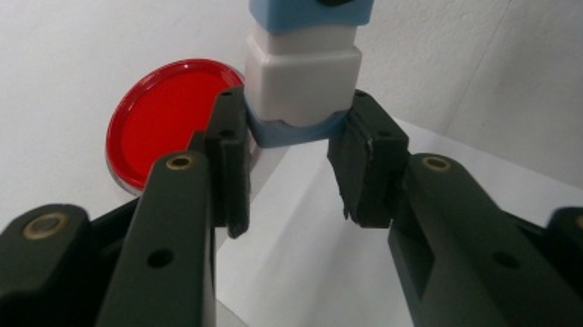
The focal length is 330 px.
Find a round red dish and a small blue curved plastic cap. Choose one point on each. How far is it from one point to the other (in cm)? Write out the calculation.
Round red dish: at (164, 109), depth ≈ 17.0 cm
Small blue curved plastic cap: at (286, 11), depth ≈ 6.6 cm
Offset in the image plane ≈ 5.8 cm
Depth offset = 17.0 - 6.6 = 10.4 cm
Distance = sqrt(offset in the image plane^2 + depth offset^2) = sqrt(5.8^2 + 10.4^2) = 11.9 cm
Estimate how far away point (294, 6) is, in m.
0.07
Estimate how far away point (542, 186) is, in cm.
12.2
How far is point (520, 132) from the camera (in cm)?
13.3
